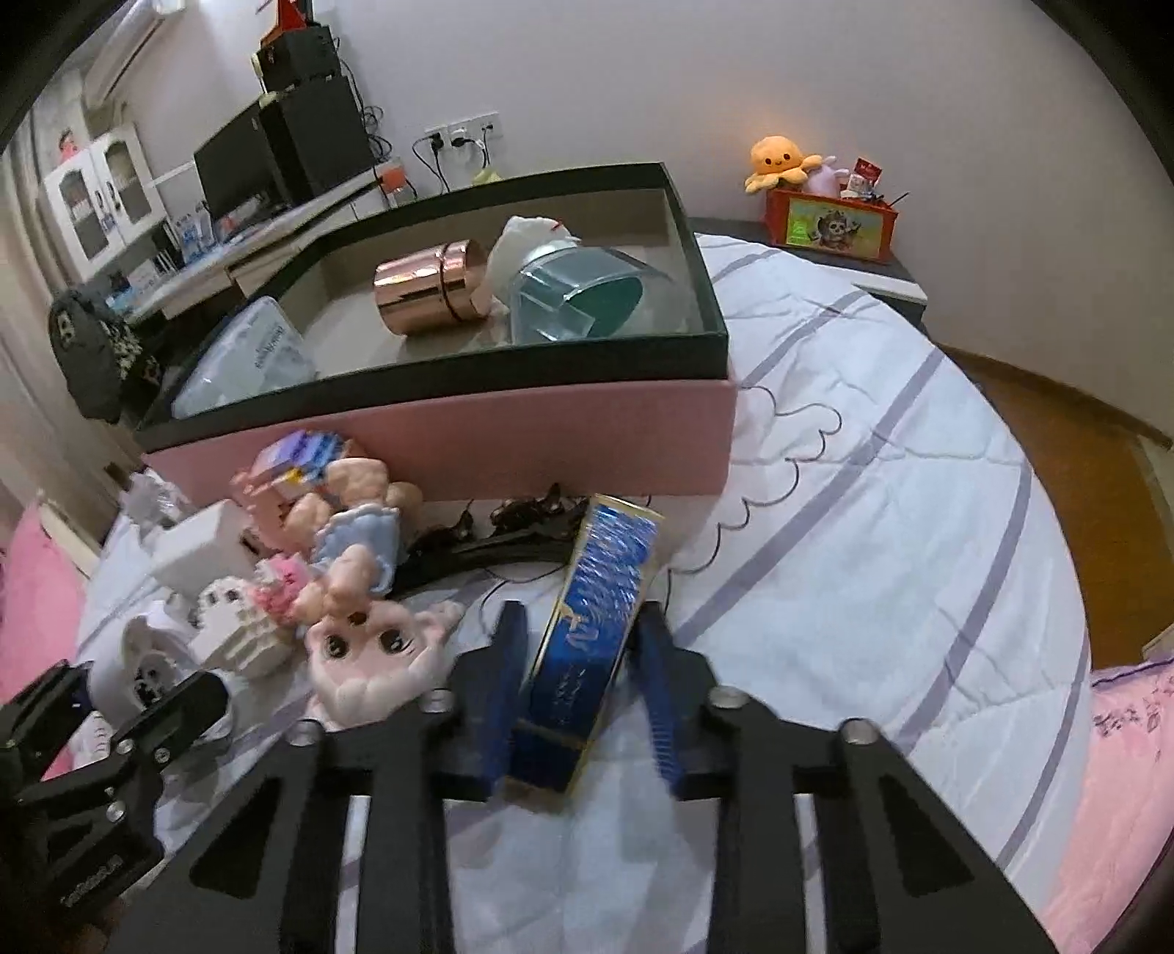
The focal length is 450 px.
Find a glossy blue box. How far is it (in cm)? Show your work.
Location: (580, 654)
Edge pixels: (546, 631), (621, 658)
Apparent span = sqrt((621 - 546)**2 + (658 - 631)**2) = 80 px
Actual span ~ 1.9 cm
Depth = focal length * actual span / apparent span = 450 * 1.9 / 80 = 10.7 cm
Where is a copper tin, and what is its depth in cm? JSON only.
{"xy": [422, 289], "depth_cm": 20.0}
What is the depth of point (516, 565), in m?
0.140
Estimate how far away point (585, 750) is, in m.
0.098
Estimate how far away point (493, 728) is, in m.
0.075
